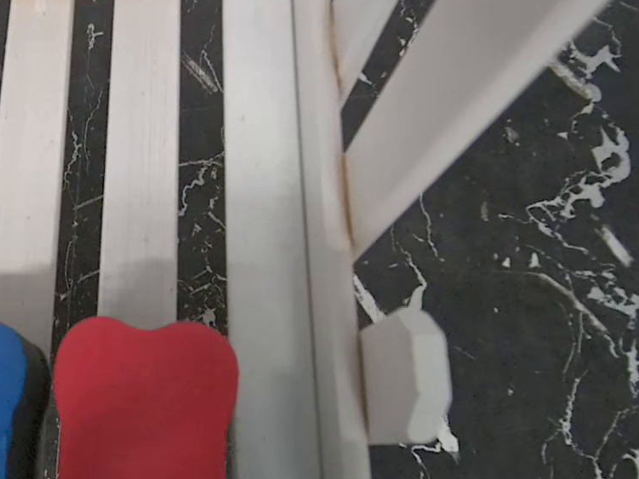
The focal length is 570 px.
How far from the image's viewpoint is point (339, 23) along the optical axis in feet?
0.497

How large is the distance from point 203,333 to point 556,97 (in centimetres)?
27.6

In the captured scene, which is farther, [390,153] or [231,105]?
[231,105]

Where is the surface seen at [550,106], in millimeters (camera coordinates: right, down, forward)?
(105, -61, 343)

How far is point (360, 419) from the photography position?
0.421 feet

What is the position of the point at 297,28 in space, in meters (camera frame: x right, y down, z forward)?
(-0.008, -0.055, 0.167)

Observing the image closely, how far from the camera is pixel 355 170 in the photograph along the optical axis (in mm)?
138

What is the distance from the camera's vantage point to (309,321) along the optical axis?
146 millimetres

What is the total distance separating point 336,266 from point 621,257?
225mm

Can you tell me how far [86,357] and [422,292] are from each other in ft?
0.680

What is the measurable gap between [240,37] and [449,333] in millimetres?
176

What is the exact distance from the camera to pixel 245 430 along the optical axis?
13.5 centimetres

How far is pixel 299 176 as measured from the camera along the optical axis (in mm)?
158

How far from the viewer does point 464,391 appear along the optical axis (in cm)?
28.8

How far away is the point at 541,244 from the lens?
1.044 ft

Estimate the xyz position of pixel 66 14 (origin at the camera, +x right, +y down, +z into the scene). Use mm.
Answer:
(-75, -64, 160)

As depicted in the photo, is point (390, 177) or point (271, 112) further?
point (271, 112)

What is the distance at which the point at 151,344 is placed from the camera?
0.381 feet

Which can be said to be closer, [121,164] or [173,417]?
[173,417]

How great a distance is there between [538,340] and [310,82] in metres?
0.191

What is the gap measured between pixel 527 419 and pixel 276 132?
0.619ft
